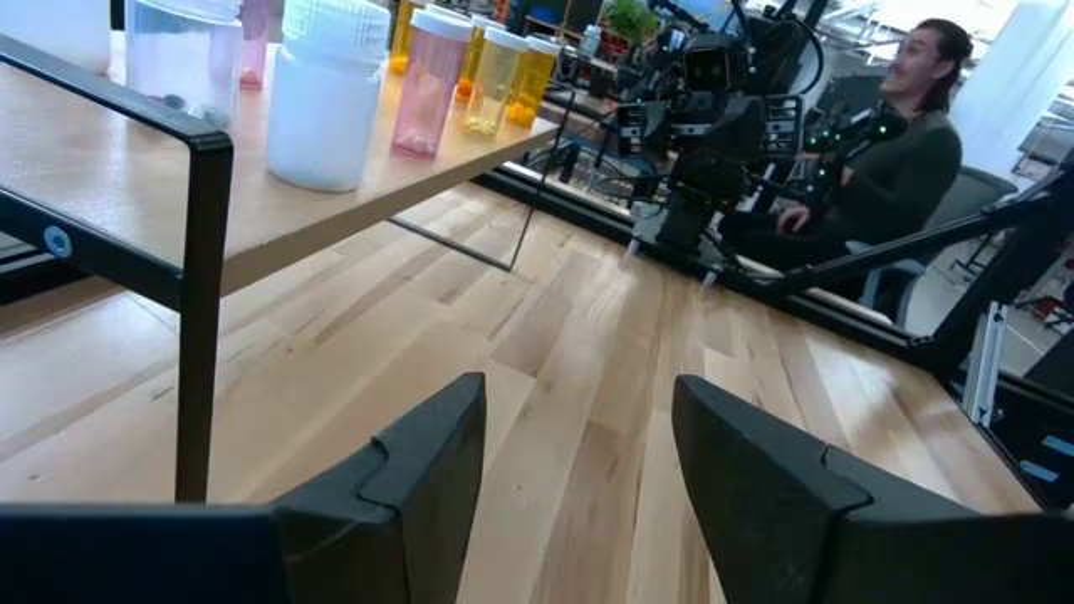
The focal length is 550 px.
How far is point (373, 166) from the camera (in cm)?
22.1
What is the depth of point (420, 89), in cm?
24.5
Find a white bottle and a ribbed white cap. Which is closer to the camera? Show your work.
White bottle: pixel (329, 57), depth ≈ 16.6 cm
Ribbed white cap: pixel (448, 27), depth ≈ 23.2 cm
Comparison: 16.6 < 23.2
Answer: white bottle
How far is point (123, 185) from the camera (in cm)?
14.6
